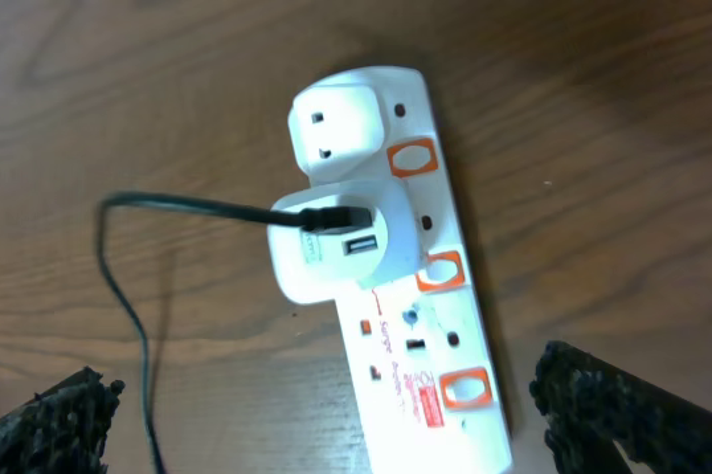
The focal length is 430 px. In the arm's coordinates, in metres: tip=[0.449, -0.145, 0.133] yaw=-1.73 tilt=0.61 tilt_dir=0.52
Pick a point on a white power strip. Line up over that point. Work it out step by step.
White power strip: at (421, 368)
Going straight down, the gripper lands at: (404, 318)
Gap right in the picture ≈ 0.008 m
Gap up in the picture ≈ -0.022 m
Picture right, in the arm's axes = (cos(yaw), sin(yaw)) = (cos(-1.73), sin(-1.73)) = (-0.159, -0.987)
Picture up, in the arm's axes = (-sin(yaw), cos(yaw)) = (0.987, -0.159)
Move = gap right × picture right + gap up × picture up = 0.008 × (-0.159, -0.987) + (-0.022) × (0.987, -0.159) = (-0.023, -0.004) m
Target = tip + move = (0.449, -0.145) + (-0.023, -0.004) = (0.426, -0.149) m
Distance to move = √((-0.023)² + (-0.004)²) = 0.023 m
Lined up already (within 0.02 m)? 0.023 ≥ 0.02, so no
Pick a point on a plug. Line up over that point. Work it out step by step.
Plug: at (327, 264)
Going straight down, the gripper lands at: (404, 318)
Gap right in the picture ≈ -0.026 m
Gap up in the picture ≈ 0.026 m
Picture right, in the arm's axes = (cos(yaw), sin(yaw)) = (cos(-1.73), sin(-1.73)) = (-0.159, -0.987)
Picture up, in the arm's axes = (-sin(yaw), cos(yaw)) = (0.987, -0.159)
Move = gap right × picture right + gap up × picture up = -0.026 × (-0.159, -0.987) + 0.026 × (0.987, -0.159) = (0.030, 0.022) m
Target = tip + move = (0.449, -0.145) + (0.030, 0.022) = (0.479, -0.123) m
Distance to move = √(0.030² + 0.022²) = 0.037 m
Lined up already (within 0.02 m)? 0.037 ≥ 0.02, so no
